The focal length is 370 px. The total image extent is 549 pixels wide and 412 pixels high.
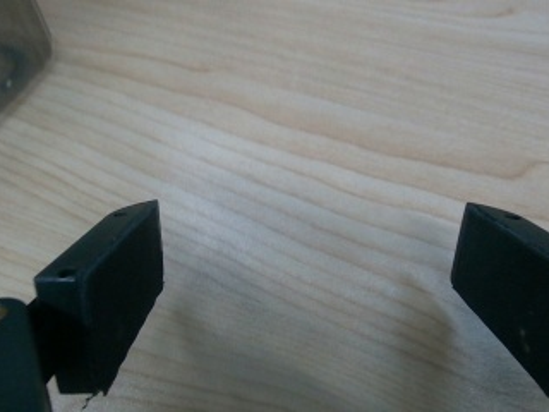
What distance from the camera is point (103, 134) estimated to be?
14.4 cm

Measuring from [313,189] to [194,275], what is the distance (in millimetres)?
49

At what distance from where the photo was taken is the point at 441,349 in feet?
0.331

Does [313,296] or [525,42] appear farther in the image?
[525,42]

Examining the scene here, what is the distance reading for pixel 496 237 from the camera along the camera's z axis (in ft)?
0.258

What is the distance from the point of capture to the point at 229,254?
0.116 meters

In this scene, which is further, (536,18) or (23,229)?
(536,18)

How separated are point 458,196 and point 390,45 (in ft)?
0.273

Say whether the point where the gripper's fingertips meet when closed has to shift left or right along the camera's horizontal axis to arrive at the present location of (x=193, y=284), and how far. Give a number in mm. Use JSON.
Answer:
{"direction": "left", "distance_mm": 32}

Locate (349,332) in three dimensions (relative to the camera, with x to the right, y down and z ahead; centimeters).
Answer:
(2.1, 3.5, 10.3)

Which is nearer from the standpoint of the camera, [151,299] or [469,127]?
[151,299]

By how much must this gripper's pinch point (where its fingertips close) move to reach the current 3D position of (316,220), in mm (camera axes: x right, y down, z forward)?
(6, -2, 10)

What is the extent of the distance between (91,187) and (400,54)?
0.140 metres

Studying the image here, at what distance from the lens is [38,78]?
162mm

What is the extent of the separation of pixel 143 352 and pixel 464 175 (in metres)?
0.118

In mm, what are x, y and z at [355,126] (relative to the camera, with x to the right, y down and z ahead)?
(31, -31, 144)

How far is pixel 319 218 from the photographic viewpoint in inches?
4.82

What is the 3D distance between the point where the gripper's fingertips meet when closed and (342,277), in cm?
2.0

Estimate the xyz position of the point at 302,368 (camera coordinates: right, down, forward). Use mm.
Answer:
(7, 43, 99)

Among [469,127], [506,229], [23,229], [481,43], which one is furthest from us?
[481,43]

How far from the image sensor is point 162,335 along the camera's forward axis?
0.104 metres

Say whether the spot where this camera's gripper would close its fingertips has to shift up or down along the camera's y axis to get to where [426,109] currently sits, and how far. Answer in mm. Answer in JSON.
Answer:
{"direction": "up", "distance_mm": 45}

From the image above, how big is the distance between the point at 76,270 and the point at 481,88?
0.162 meters

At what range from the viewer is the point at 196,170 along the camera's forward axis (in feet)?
0.438

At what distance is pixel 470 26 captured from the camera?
0.177 metres

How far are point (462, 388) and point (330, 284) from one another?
43mm

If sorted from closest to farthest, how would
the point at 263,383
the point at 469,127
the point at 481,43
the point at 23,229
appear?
1. the point at 263,383
2. the point at 23,229
3. the point at 469,127
4. the point at 481,43
